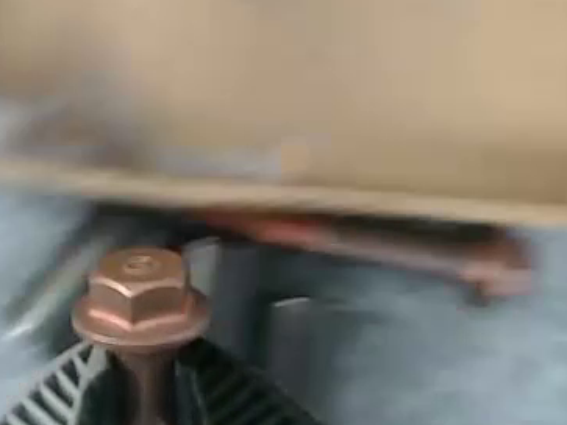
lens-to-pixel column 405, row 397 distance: 16 centimeters
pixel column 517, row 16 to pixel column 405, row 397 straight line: 9 centimeters
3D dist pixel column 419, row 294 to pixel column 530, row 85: 6 centimeters
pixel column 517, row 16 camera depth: 18 centimeters
